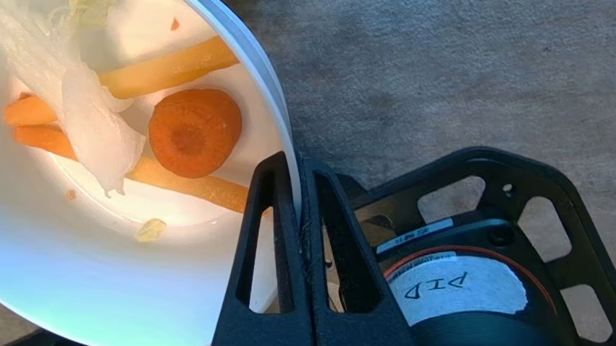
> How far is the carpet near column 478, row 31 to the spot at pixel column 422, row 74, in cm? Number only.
9.4
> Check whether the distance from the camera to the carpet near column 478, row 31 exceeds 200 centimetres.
No.
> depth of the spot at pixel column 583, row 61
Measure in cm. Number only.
69.3
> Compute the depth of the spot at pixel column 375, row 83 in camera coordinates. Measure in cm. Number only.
74.6
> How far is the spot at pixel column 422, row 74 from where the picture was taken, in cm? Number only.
73.5
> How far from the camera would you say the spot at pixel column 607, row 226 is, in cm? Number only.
79.4
